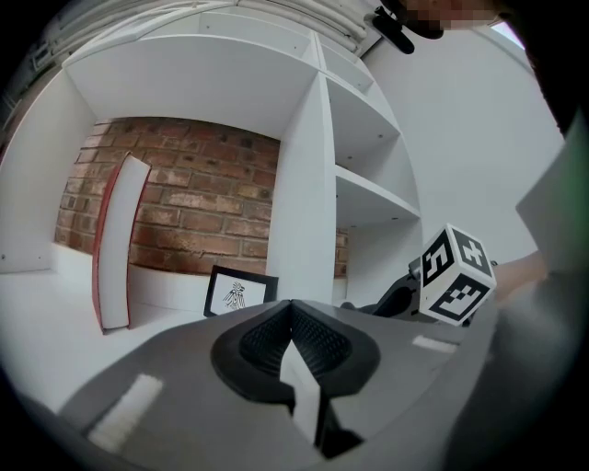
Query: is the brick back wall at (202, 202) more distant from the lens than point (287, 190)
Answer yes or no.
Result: Yes
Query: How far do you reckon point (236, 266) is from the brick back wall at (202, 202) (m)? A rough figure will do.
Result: 0.21 meters
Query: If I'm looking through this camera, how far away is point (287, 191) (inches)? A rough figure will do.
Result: 10 inches
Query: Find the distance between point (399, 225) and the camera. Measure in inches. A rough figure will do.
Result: 11 inches
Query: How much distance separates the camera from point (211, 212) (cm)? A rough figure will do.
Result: 36 centimeters
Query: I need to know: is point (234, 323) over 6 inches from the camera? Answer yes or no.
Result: No
